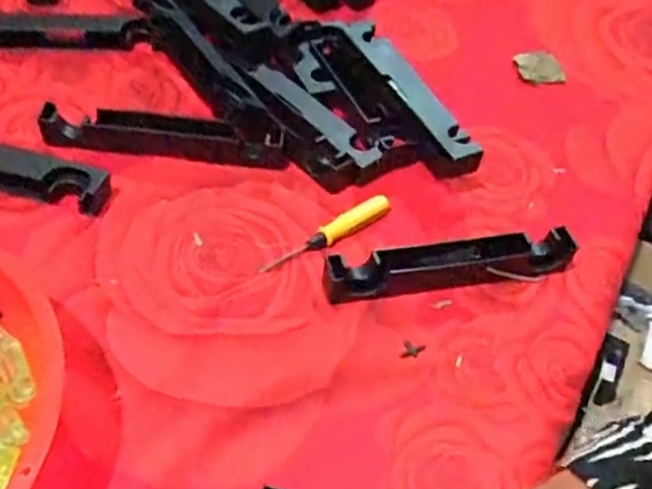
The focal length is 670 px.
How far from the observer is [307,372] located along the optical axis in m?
0.433

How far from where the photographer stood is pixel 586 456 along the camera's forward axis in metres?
0.366

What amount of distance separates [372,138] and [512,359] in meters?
0.227

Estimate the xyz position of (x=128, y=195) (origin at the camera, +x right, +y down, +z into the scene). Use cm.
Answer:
(-15.7, -3.9, 53.8)

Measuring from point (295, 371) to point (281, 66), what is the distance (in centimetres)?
32.1

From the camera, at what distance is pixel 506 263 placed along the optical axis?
1.711ft

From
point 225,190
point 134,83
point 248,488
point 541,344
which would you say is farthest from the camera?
point 134,83

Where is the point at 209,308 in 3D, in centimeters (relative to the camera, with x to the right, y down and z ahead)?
(-8.0, 4.4, 46.3)

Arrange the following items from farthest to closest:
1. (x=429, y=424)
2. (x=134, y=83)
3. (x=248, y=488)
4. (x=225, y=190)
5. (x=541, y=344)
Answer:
(x=134, y=83), (x=225, y=190), (x=541, y=344), (x=429, y=424), (x=248, y=488)

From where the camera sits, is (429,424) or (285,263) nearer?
(429,424)

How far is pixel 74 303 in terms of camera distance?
0.458 meters

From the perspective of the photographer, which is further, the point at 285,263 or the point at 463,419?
the point at 285,263

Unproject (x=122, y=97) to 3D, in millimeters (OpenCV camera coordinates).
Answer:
(-190, -137, 627)

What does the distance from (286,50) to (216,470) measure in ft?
1.328

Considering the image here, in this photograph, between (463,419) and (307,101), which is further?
(307,101)

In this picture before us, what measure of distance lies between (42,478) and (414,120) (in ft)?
1.264

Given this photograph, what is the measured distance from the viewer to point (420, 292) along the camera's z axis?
0.504m

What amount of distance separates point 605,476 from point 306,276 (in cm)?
23.6

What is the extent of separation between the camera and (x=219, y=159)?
1.884ft

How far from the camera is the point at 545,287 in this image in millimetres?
532

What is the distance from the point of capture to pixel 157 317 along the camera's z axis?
45.6 cm

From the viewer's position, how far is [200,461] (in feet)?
1.261

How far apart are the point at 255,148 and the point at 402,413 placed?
0.848 ft
